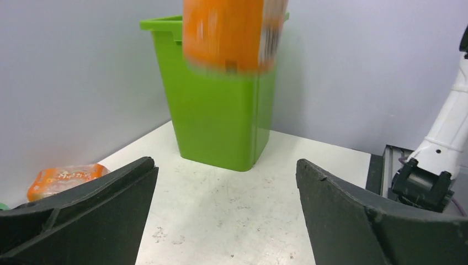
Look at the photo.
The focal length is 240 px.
**Left/right offset of the bin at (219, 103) with respect to the end effector? Report lengths in millimeters.**
29 mm to the left

**how much further does the gripper need to advance to be level with the bin
Report lengths in millimeters.**
approximately 329 mm

